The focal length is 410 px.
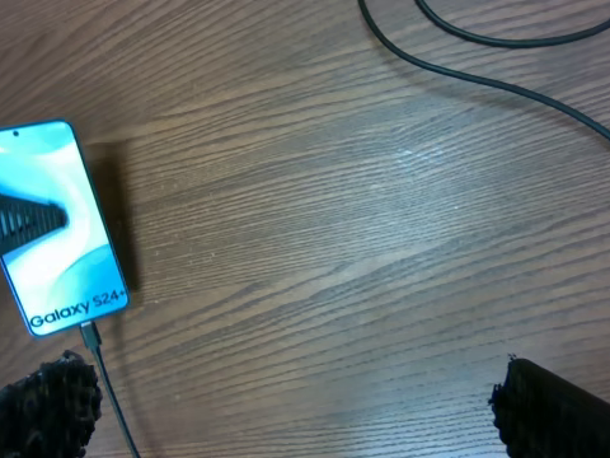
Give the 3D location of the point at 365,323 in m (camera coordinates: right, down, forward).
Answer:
(0.046, 0.072, 0.314)

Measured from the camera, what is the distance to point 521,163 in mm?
287

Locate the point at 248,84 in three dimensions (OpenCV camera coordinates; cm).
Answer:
(-4.7, -12.1, 34.4)

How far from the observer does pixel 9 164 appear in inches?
11.41

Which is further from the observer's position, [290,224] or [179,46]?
[179,46]

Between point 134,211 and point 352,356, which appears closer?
point 352,356

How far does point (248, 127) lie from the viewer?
1.124 feet

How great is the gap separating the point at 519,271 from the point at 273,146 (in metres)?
0.206

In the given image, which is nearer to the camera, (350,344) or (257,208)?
(350,344)

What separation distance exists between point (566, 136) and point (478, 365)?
0.170 metres

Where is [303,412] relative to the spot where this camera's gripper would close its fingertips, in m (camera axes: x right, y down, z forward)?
(-0.001, 0.110, 0.230)

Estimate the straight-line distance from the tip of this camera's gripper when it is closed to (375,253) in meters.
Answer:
0.225

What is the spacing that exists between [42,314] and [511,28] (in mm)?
406

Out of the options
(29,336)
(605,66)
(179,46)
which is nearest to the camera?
(605,66)

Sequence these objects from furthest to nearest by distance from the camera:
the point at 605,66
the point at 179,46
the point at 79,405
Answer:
the point at 179,46
the point at 605,66
the point at 79,405

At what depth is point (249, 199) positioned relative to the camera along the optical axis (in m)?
0.341

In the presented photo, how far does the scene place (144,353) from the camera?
0.364 m

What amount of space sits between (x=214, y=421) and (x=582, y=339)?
285mm

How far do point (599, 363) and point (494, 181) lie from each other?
0.139 m

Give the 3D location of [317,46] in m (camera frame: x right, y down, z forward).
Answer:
(0.010, -0.146, 0.329)

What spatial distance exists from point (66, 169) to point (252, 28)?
186 mm

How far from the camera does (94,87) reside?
15.17 inches

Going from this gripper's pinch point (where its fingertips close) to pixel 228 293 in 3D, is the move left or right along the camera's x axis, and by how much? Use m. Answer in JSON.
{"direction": "left", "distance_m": 0.064}

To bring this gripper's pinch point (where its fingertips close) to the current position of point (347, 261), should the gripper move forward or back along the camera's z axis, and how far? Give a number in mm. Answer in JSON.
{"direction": "forward", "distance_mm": 223}

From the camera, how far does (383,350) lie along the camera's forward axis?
310 millimetres

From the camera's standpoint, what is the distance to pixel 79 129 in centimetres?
38.9

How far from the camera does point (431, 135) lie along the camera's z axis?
11.97 inches
